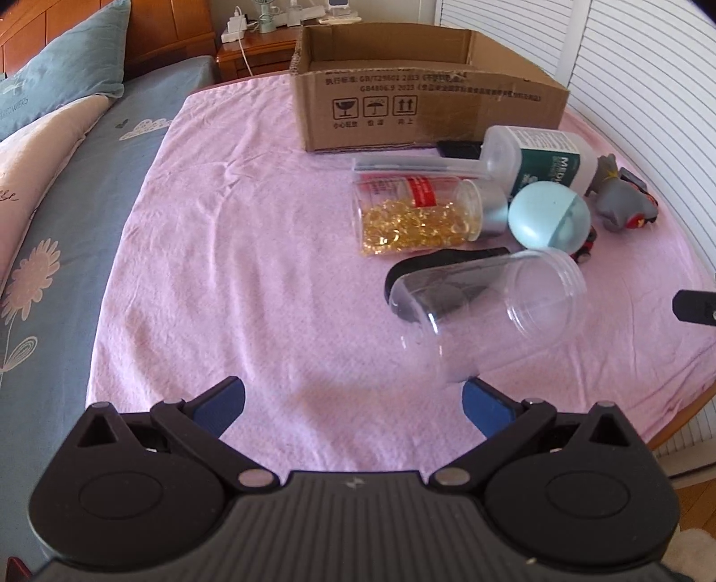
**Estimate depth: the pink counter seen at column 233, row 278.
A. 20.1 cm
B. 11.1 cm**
A

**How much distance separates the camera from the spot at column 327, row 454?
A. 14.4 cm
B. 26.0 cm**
A

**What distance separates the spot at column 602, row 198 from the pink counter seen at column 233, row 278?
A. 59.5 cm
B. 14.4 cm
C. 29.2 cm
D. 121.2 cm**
C

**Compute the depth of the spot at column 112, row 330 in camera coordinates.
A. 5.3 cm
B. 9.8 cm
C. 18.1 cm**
C

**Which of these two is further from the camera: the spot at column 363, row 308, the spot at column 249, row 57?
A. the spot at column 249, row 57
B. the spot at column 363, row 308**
A

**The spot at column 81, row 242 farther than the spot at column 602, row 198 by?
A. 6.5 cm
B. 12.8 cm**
B

